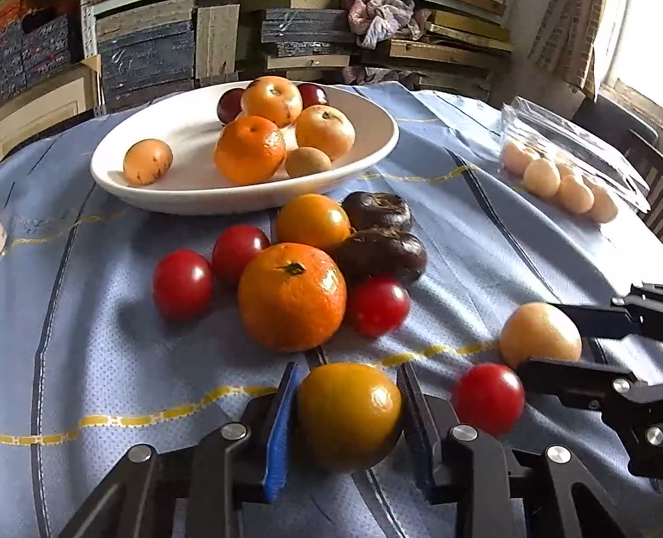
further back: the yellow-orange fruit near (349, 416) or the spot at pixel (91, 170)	The spot at pixel (91, 170)
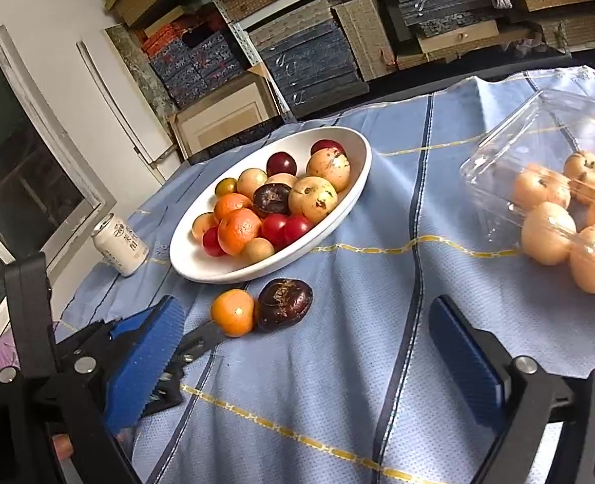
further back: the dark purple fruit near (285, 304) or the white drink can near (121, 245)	The white drink can
